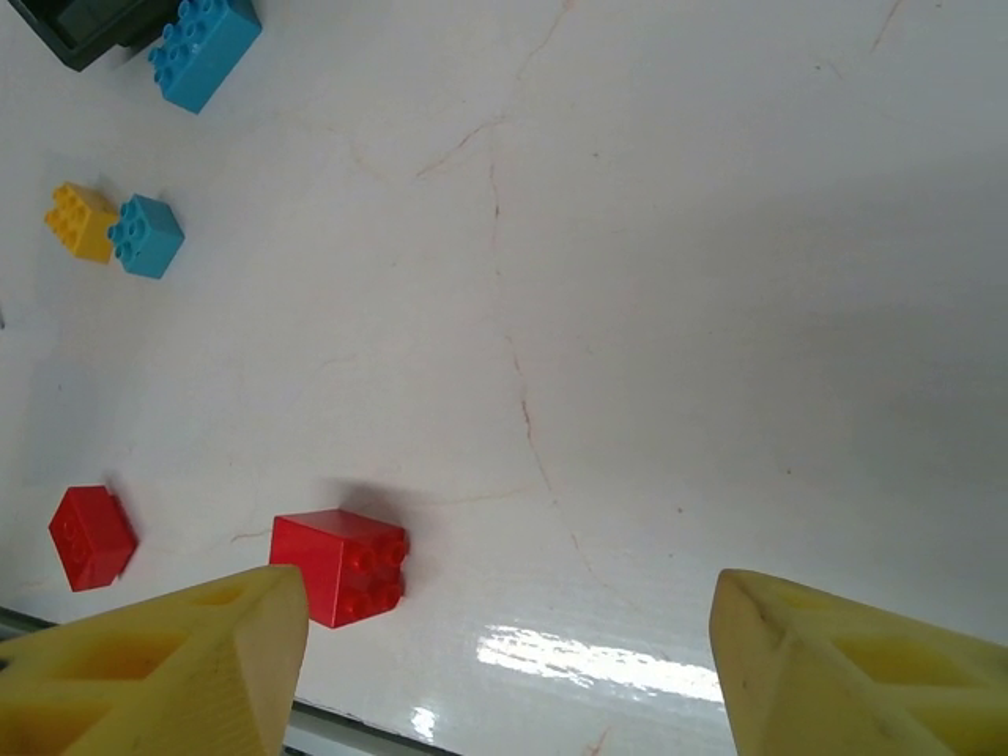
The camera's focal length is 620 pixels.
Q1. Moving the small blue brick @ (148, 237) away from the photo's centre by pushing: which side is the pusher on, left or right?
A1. right

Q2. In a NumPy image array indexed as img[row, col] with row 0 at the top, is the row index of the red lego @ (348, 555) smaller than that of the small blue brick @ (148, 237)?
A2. no

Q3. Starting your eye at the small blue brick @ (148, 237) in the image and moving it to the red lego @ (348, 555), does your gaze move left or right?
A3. right

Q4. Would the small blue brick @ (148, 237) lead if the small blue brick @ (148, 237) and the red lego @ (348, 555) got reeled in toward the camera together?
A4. no

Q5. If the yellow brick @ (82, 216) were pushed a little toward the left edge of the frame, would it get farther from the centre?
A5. yes

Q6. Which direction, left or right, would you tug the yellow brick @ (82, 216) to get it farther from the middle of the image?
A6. left

